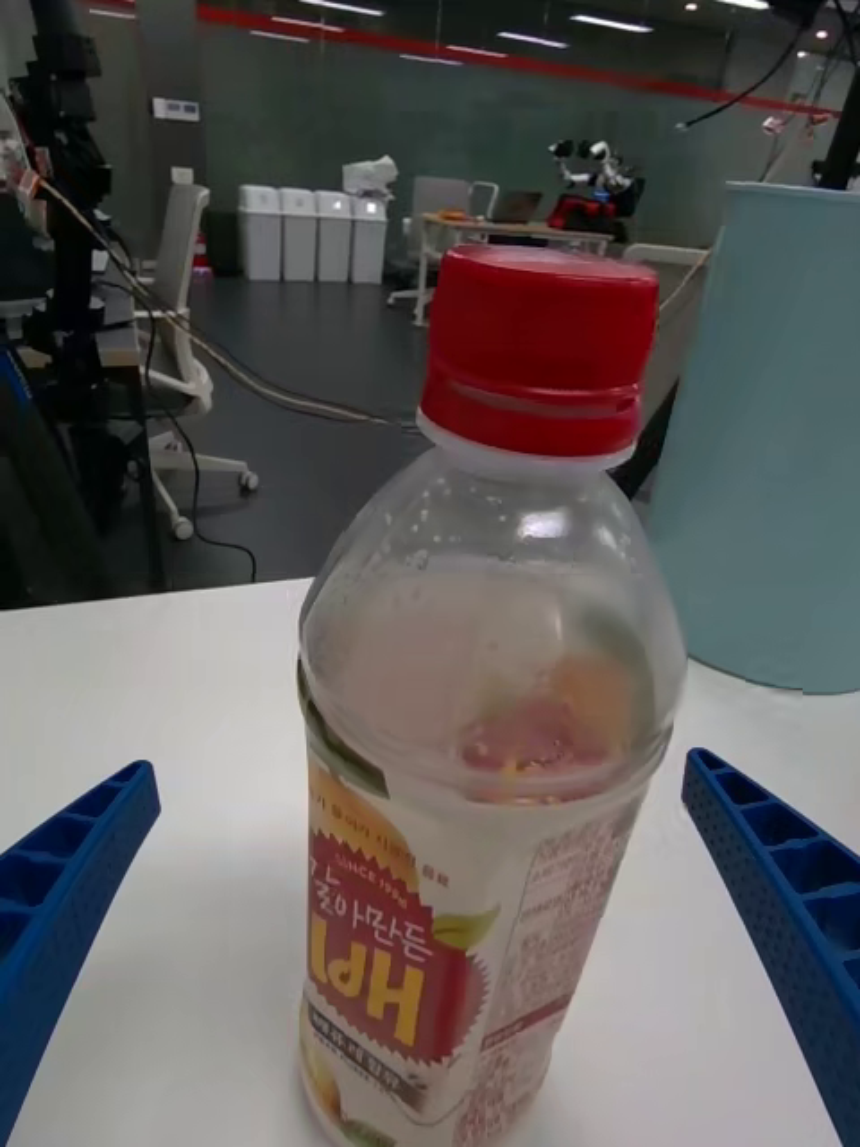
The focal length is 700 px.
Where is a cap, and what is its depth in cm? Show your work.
Location: (506, 348)
Opposite edges: (430, 335), (644, 368)
Size in the image = sqrt((644 - 430)^2 + (368 - 335)^2) = 217 px
True size ≈ 2.9 cm
Depth = focal length * true size / size in the image = 700 * 2.9 / 217 = 9.4 cm
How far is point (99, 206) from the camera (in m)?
0.55
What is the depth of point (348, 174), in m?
5.84
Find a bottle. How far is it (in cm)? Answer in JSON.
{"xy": [488, 690], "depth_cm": 9.6}
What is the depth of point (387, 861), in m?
0.12
